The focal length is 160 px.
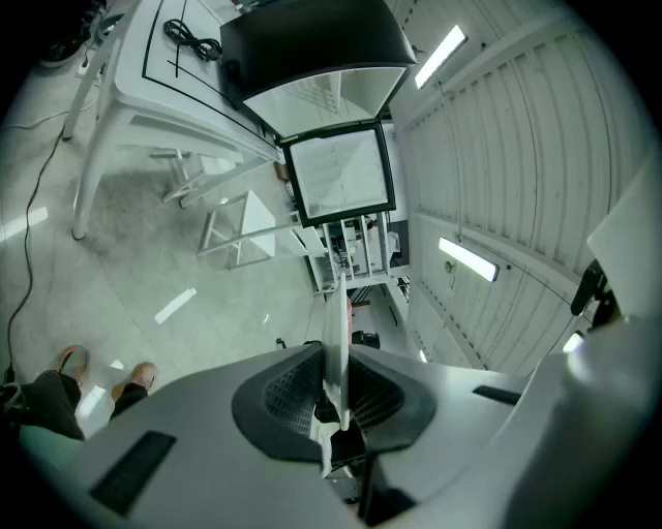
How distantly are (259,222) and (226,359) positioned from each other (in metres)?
1.06

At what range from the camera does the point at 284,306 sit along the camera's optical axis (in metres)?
2.12

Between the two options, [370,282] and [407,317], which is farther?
[407,317]

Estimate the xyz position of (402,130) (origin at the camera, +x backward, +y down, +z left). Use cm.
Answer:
(-253.6, -292.6, -155.5)

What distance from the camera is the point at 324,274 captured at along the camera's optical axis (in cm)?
381.0

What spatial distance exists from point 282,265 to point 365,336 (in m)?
1.53

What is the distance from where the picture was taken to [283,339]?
1867mm

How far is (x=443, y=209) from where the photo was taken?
2421 mm

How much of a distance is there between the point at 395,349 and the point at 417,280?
2.08 meters

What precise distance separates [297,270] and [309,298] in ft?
2.40

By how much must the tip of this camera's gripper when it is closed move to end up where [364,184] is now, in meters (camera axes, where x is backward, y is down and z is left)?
(-0.541, -0.429, -0.148)

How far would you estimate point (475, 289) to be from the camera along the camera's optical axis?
1.90 metres

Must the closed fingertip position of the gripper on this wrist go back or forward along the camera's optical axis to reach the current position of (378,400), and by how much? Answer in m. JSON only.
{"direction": "back", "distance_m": 0.047}

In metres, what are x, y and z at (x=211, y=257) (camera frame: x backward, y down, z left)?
(-1.037, -0.073, 0.908)

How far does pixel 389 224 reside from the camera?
13.471ft

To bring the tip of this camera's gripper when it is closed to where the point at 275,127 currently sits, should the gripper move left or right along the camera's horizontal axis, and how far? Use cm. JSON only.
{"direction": "left", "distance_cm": 21.6}

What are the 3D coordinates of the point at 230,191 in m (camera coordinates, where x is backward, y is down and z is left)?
(-1.324, -0.758, 0.997)

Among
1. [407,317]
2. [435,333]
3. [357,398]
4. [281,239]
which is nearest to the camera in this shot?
[357,398]

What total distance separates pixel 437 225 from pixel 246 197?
10.540 feet

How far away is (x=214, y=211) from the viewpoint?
1004 millimetres

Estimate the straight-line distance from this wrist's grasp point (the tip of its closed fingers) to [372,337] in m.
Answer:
1.55

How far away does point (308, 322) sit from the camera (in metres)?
2.88

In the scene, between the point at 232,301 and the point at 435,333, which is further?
the point at 435,333

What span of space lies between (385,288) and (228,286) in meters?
4.27

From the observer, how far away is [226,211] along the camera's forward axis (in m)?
1.24

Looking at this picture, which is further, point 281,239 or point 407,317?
point 407,317

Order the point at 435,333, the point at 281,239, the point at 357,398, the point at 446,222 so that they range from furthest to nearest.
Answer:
the point at 435,333 > the point at 446,222 > the point at 281,239 > the point at 357,398
